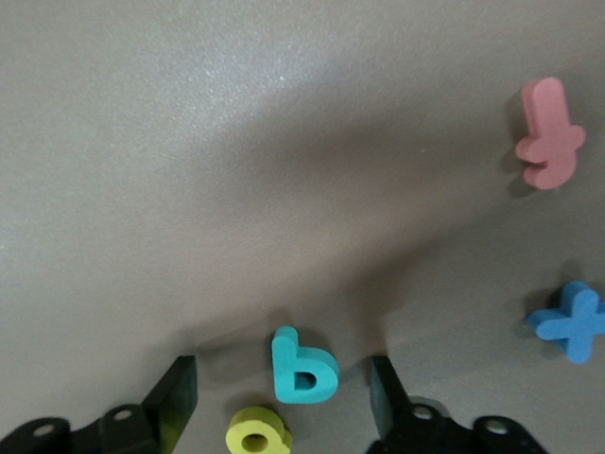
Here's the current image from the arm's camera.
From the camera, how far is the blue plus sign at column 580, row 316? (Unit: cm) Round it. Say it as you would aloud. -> Thirteen centimetres.
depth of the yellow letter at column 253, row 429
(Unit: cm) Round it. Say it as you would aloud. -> Sixteen centimetres.
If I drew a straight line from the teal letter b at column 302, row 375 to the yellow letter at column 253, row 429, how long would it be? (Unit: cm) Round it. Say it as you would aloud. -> Three centimetres.
